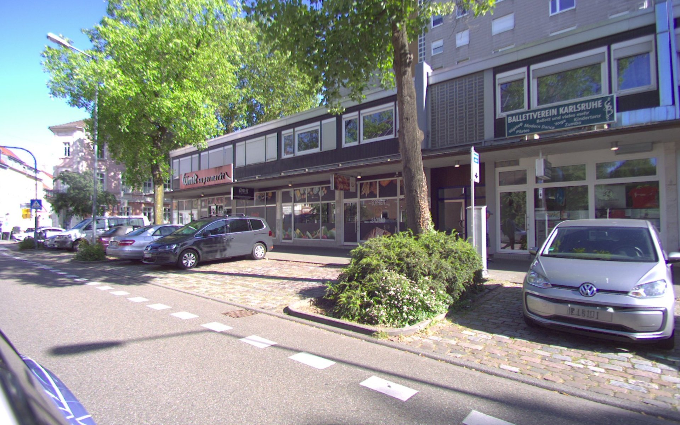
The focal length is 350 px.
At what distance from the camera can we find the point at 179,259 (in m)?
11.4

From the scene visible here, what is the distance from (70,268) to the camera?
12.7m

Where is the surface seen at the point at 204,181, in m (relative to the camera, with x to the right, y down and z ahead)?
(-7.96, -1.75, 21.66)

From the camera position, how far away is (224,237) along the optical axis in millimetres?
12714

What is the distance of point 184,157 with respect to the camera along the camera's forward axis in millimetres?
28161

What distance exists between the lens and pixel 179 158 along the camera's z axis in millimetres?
28972

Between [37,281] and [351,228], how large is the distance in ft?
38.0

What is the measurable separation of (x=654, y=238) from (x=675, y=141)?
19.0ft

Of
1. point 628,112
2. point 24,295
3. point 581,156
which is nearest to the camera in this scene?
point 24,295

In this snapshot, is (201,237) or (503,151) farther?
(201,237)

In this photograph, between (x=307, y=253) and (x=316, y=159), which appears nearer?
(x=307, y=253)

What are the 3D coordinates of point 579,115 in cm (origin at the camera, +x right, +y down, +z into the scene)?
(654, -247, 943)

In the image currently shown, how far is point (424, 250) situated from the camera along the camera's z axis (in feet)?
20.4

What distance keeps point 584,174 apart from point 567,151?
0.86 meters

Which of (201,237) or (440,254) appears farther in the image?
(201,237)

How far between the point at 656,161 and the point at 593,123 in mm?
3198

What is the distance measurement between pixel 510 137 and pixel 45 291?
1420cm

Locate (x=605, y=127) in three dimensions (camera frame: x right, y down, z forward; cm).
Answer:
(708, -212, 924)

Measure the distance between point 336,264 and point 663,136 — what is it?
9.70 meters

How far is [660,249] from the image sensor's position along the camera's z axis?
5.33 metres

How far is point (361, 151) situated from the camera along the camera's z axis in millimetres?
16670

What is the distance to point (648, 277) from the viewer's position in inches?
165

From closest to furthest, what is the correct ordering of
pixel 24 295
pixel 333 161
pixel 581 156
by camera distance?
pixel 24 295, pixel 581 156, pixel 333 161
